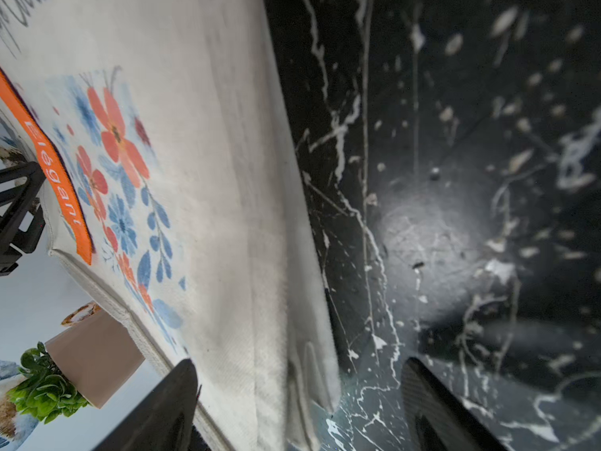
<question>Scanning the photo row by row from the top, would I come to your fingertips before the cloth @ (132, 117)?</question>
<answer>No.</answer>
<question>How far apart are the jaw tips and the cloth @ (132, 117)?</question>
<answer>11.0 cm.</answer>
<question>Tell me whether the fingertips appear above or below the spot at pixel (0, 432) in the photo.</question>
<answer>Above.</answer>
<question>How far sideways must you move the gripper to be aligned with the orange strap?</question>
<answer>Left 20.5 cm.</answer>
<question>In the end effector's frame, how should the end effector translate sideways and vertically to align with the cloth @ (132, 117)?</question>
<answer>Left 6.7 cm; up 7.4 cm.</answer>
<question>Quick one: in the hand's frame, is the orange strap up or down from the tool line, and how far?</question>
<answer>Up 3.7 cm.</answer>
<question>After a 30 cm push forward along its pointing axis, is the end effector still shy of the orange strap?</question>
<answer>No.</answer>
